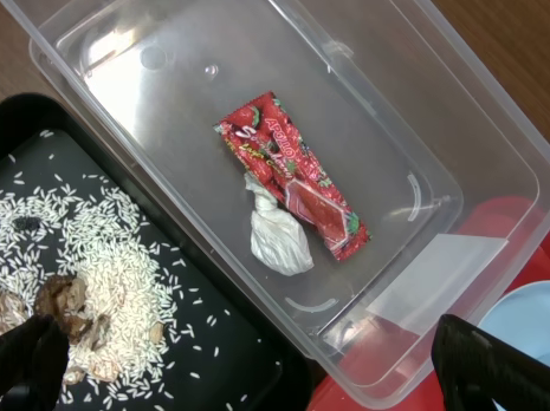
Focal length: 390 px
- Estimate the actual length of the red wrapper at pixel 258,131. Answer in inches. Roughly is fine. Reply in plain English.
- The longest measurement of the red wrapper at pixel 258,131 is around 5 in.
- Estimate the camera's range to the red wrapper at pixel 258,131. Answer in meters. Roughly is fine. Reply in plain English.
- The red wrapper at pixel 258,131 is at a depth of 0.28 m.
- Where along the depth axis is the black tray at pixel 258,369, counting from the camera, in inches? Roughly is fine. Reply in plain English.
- From the lens, the black tray at pixel 258,369 is about 11 in away.
